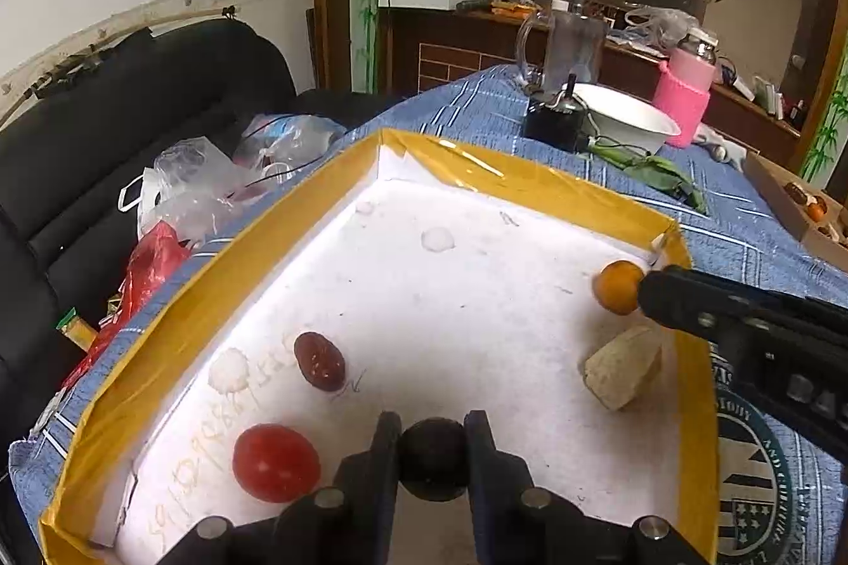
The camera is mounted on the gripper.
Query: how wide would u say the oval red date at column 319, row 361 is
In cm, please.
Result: A grasp on the oval red date at column 319, row 361 requires a jaw opening of about 1.9 cm.
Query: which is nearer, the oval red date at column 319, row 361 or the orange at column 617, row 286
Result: Depth-wise, of the oval red date at column 319, row 361 and the orange at column 617, row 286, the nearer is the oval red date.
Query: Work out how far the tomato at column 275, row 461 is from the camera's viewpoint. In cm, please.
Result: The distance between the lens and the tomato at column 275, row 461 is 12.0 cm.
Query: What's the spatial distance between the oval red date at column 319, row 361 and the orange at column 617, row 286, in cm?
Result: Measured point to point, the oval red date at column 319, row 361 and the orange at column 617, row 286 are 16.7 cm apart.
